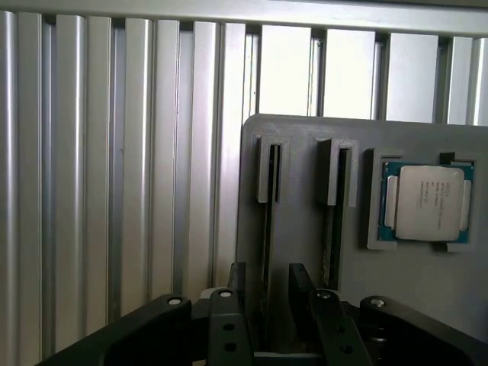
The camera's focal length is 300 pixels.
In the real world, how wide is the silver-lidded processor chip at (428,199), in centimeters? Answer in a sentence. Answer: The width across the silver-lidded processor chip at (428,199) works out to 3.7 cm.
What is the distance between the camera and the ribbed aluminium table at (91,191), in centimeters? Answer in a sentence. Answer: The ribbed aluminium table at (91,191) appears at a camera distance of 18.1 cm.
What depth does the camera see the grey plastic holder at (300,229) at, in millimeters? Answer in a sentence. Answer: From the viewpoint of this photo, the grey plastic holder at (300,229) is 180 mm away.
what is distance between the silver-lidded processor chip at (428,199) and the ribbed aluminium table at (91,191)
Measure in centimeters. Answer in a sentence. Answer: The 3D distance between the silver-lidded processor chip at (428,199) and the ribbed aluminium table at (91,191) comes to 19.6 cm.
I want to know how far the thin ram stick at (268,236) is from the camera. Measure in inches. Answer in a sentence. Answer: From the viewpoint of this photo, the thin ram stick at (268,236) is 6.9 in away.
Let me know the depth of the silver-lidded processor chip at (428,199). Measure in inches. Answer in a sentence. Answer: In camera coordinates, the silver-lidded processor chip at (428,199) has a depth of 6.6 in.
